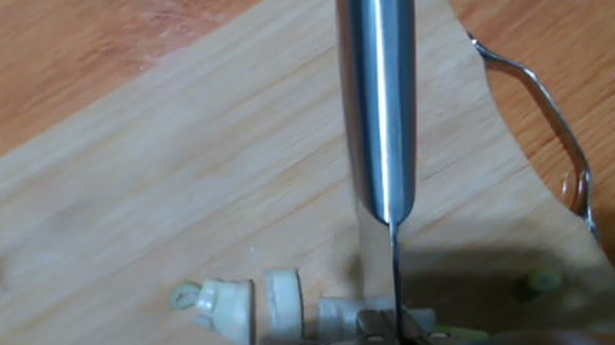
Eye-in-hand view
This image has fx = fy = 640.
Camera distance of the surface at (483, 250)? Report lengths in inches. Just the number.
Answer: 12.0
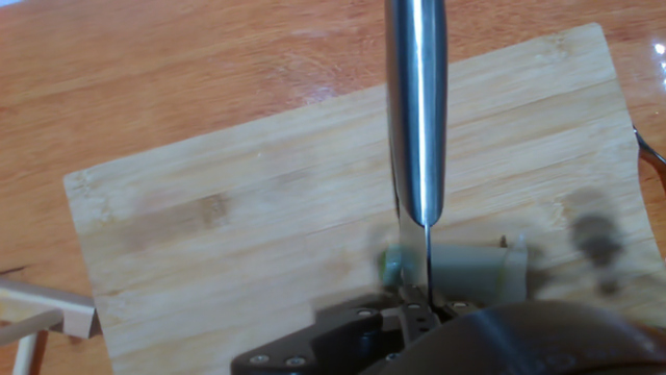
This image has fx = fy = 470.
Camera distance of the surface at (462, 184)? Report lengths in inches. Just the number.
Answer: 11.0
